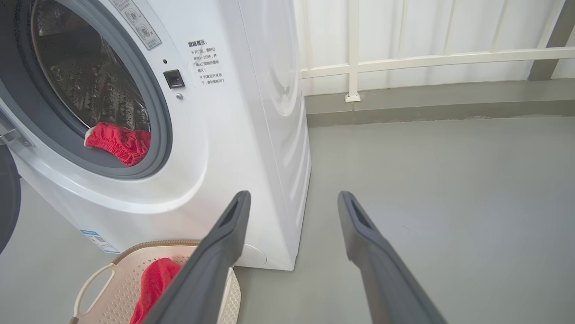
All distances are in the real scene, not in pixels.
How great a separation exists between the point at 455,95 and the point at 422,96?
0.418ft

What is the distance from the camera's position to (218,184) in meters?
0.343

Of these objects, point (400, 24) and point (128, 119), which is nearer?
point (128, 119)

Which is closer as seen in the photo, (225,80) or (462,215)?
(225,80)

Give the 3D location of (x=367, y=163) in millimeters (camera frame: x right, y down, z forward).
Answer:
(279, 9, 772)

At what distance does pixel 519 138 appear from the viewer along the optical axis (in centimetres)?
74.5

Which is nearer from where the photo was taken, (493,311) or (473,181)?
(493,311)

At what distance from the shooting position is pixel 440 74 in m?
0.970

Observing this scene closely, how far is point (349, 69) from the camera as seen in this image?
918 mm

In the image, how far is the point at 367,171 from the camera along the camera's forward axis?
0.739 meters

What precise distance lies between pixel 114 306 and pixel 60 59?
0.529 m

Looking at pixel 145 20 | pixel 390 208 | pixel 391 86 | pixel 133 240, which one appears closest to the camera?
pixel 145 20

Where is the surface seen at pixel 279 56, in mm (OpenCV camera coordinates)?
(-14, -183, 385)

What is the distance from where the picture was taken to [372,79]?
1.022 meters

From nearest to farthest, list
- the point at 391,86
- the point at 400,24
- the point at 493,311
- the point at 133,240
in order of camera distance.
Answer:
1. the point at 493,311
2. the point at 133,240
3. the point at 400,24
4. the point at 391,86

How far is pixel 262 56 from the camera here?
30.3 centimetres

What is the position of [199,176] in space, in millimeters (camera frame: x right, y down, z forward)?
(-140, 25, 347)

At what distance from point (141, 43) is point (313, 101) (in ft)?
2.818

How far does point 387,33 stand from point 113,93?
0.977m

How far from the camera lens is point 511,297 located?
14.85 inches

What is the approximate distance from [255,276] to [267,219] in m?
0.212

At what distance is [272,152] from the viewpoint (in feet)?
1.123

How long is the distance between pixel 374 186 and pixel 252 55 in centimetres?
55.4
